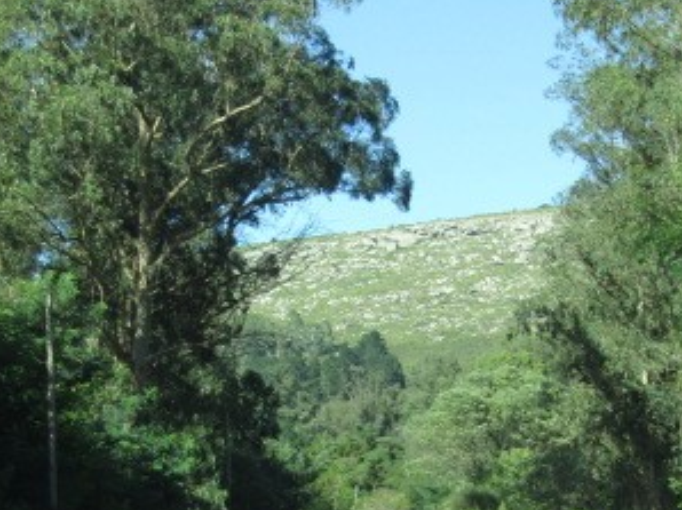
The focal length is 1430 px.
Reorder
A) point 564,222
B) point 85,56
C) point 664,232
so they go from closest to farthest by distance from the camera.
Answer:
point 664,232 < point 85,56 < point 564,222

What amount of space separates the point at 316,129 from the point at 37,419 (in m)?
12.9

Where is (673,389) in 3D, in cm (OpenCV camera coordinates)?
(888, 359, 3798)

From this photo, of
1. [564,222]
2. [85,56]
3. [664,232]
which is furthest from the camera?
[564,222]

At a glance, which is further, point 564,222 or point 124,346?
point 564,222

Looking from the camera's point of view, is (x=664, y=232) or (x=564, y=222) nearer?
(x=664, y=232)

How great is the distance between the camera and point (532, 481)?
5405 cm

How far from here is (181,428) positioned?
1586 inches

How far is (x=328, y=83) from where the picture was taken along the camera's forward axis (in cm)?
3582

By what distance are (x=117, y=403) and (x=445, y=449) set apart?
42729 mm

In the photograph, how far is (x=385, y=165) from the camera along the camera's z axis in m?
38.9

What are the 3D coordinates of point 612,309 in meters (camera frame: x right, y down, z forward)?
(7.76, 1.57, 40.93)

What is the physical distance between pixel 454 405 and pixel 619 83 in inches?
1396

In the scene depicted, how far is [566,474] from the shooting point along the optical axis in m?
49.5

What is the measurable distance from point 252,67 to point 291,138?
8.02 ft

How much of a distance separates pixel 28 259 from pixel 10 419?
11240 mm

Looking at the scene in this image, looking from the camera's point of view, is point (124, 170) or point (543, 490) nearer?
point (124, 170)

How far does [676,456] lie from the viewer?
40.1 meters

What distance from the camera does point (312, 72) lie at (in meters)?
35.2

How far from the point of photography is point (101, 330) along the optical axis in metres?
36.4

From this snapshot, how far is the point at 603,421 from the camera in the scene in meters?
42.7

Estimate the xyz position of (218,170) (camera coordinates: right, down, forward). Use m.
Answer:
(-3.06, -2.10, 36.20)

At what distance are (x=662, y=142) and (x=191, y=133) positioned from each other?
12548mm
